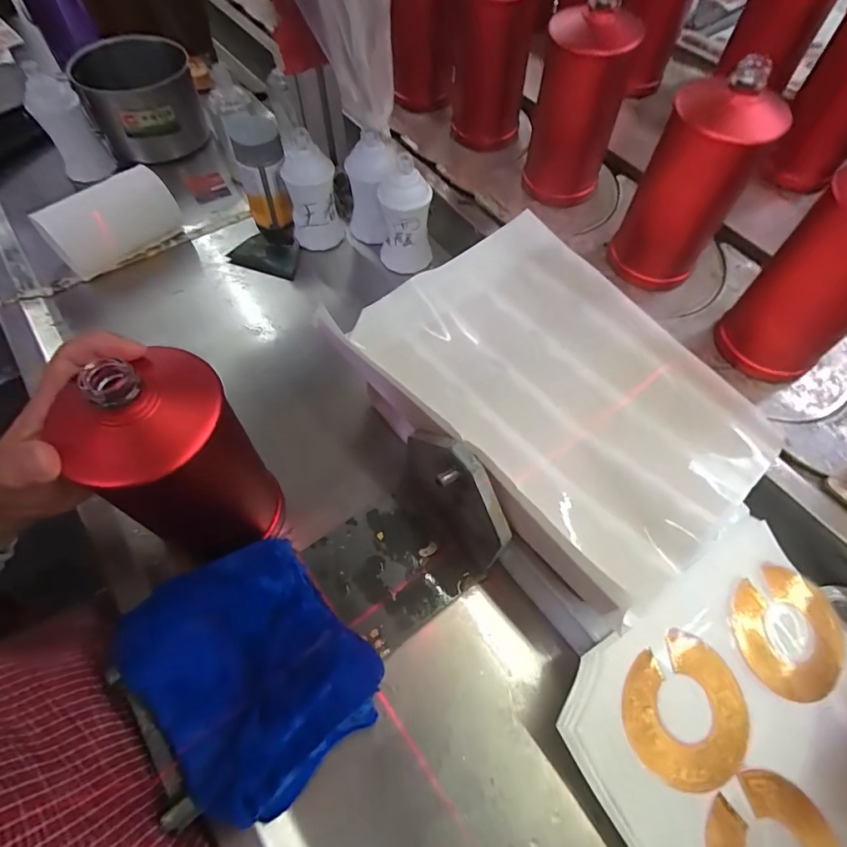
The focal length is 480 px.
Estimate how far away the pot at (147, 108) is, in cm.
62.0
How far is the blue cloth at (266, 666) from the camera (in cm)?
31.3
